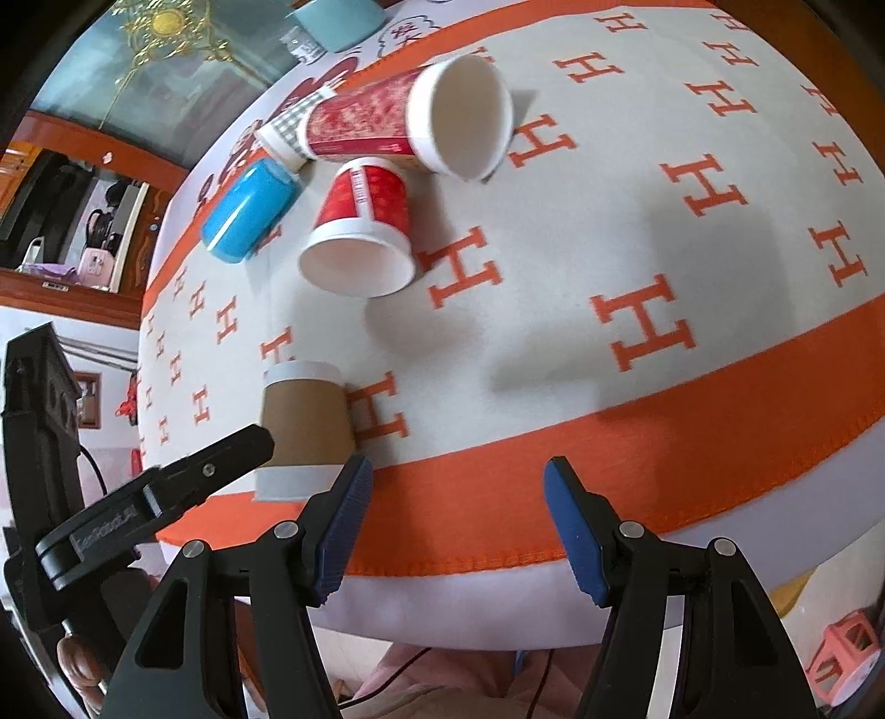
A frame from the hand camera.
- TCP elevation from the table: 6.5 centimeters
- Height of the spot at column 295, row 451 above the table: 5.6 centimeters
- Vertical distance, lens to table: 18.7 centimeters
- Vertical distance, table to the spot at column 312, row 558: 13.6 centimeters
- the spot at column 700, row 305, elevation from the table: 0.0 centimeters
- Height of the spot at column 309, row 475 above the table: 5.3 centimeters
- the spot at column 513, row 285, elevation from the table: 0.0 centimeters
